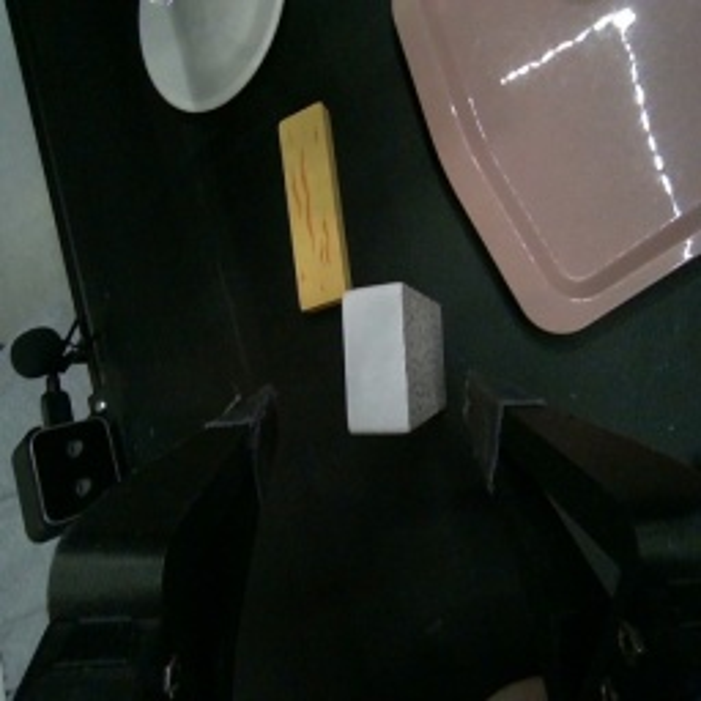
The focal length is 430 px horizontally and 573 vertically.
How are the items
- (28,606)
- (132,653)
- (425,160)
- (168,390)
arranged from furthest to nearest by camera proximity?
1. (28,606)
2. (168,390)
3. (425,160)
4. (132,653)

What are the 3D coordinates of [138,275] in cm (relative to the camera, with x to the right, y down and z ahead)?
(-13.5, -3.4, 26.9)

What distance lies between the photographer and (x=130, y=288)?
27.1cm

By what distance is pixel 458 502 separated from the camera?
0.20 m

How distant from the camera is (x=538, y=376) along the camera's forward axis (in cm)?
18.2

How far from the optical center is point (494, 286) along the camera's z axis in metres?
0.19

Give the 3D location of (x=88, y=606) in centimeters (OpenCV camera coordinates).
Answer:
(-4.3, 3.1, 6.9)

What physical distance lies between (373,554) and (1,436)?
11.05 inches

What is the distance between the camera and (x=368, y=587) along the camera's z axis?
0.694 ft

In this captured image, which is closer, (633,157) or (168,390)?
(633,157)

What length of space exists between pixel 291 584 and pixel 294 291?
0.382ft

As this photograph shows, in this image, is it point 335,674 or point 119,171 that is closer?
point 335,674

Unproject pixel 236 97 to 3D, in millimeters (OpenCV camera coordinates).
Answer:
(-66, -108, 244)

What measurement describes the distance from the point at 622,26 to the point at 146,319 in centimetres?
26.8

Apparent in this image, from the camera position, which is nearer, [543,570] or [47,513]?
[543,570]

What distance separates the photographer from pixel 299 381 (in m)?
0.23

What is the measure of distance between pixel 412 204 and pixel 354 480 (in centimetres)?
10.5

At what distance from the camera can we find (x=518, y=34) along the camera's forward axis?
0.18 meters

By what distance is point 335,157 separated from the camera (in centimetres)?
21.9

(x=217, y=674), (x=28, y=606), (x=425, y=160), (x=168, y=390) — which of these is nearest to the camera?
(x=217, y=674)

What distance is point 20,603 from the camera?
0.34 meters
